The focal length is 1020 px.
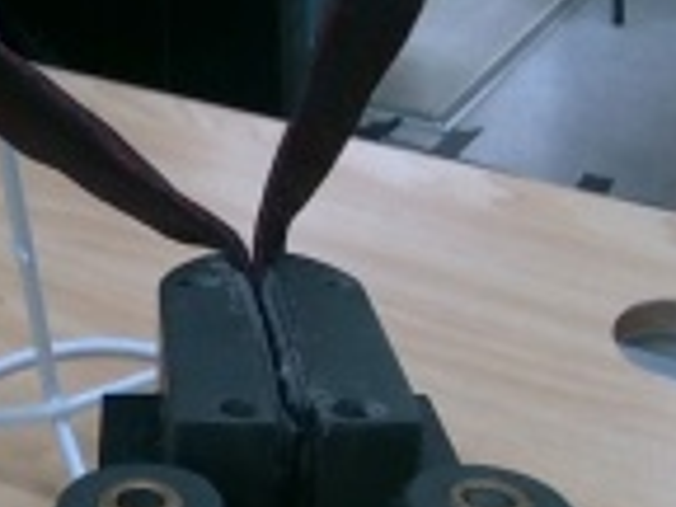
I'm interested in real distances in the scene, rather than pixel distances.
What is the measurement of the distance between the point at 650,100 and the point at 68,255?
172.1 cm

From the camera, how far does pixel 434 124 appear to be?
1947 mm

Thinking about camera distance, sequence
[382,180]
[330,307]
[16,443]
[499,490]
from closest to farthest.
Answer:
1. [499,490]
2. [330,307]
3. [16,443]
4. [382,180]

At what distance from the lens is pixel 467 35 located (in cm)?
226.4

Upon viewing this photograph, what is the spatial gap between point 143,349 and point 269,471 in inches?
11.77

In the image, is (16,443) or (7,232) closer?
(16,443)

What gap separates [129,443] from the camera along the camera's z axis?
92 mm

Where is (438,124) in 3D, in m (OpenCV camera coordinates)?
(0.176, -0.236, 1.944)

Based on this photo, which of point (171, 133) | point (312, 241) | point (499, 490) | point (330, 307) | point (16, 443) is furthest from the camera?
point (171, 133)

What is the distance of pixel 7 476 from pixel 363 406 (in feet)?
0.89

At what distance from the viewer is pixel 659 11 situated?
231.0cm

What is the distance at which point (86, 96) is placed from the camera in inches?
22.00

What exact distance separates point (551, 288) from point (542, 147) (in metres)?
1.48

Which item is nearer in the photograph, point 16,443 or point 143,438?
point 143,438

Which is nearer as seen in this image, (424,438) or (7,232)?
(424,438)

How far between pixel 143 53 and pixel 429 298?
4.160ft

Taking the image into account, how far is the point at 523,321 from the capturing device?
39.9cm

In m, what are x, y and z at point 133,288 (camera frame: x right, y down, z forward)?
(-0.084, 0.014, 0.408)

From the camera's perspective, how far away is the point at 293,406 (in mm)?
88

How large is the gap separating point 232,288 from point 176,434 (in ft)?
0.11

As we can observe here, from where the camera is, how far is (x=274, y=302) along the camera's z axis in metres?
0.11

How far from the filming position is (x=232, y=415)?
8.5 centimetres

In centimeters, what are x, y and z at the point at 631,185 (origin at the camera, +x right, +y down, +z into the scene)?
(46.2, -10.7, 175.0)
